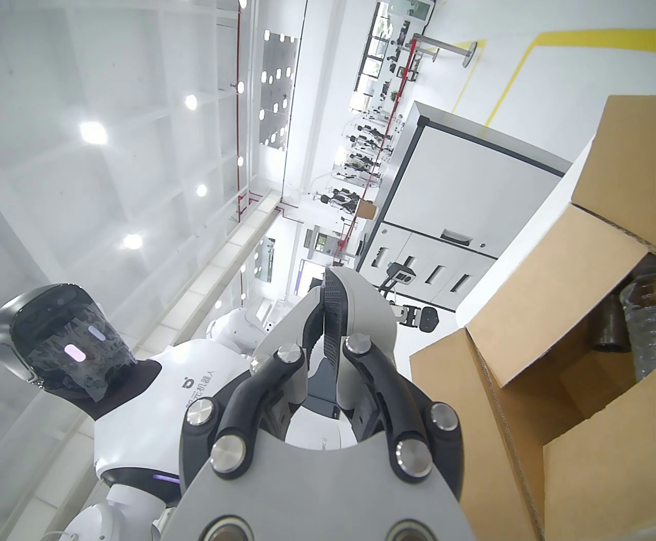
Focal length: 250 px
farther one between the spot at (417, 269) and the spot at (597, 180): The spot at (417, 269)
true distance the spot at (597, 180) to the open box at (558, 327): 16 cm
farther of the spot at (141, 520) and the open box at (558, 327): The spot at (141, 520)
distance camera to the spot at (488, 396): 32 cm
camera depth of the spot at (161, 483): 36 cm
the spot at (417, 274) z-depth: 110 cm
